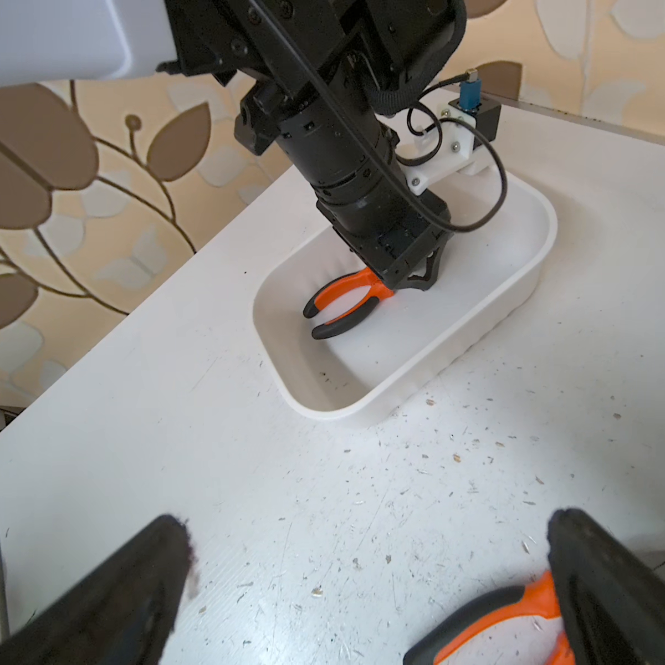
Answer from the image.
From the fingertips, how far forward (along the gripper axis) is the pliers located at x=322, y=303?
27.9 cm.
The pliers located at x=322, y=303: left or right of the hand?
Easy: left.
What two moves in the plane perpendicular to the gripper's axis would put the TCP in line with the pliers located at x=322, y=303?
Shift 4.2 cm to the left and 6.0 cm down.
